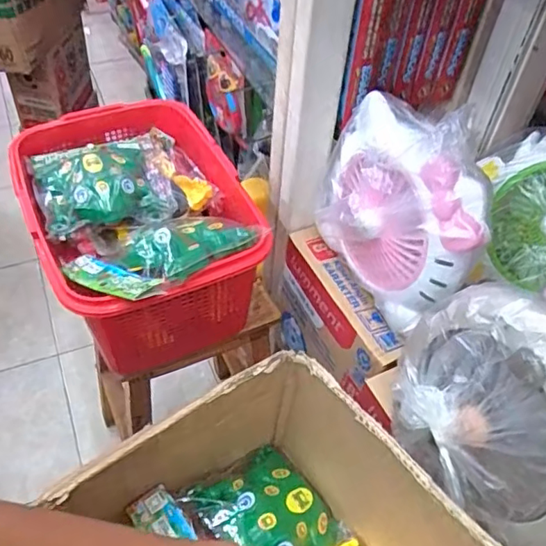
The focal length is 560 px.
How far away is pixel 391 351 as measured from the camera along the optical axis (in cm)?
73.2

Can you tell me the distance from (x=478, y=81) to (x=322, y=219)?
31.8cm

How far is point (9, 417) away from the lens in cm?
148.7

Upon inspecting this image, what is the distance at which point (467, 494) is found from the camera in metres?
0.564

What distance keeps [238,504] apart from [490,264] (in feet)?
1.521

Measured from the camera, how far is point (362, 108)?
0.716m

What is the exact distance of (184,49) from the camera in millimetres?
1188

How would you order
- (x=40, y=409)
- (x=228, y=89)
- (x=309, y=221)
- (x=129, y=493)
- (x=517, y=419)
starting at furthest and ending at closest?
(x=40, y=409) > (x=228, y=89) > (x=309, y=221) > (x=129, y=493) > (x=517, y=419)

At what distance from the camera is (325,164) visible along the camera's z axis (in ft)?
2.616

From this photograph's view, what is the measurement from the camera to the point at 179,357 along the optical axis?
85.7 cm

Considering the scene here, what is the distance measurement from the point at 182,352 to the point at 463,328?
0.453 m

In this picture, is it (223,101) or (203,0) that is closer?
(203,0)

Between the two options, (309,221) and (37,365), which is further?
(37,365)

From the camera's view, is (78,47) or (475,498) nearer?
(475,498)

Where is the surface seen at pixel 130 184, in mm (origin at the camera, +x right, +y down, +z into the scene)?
(-194, -121, 760)

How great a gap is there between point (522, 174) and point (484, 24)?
22.5 centimetres

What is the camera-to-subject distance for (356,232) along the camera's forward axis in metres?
0.745

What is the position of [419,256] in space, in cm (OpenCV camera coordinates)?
(17.8, -2.0, 67.5)

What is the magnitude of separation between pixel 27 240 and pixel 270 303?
1.155 m

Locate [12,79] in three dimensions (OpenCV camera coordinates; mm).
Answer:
(-710, -526, 1517)

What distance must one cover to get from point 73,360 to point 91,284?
0.964m

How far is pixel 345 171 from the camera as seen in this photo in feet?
2.384

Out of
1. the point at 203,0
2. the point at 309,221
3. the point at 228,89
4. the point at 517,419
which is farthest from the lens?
the point at 228,89
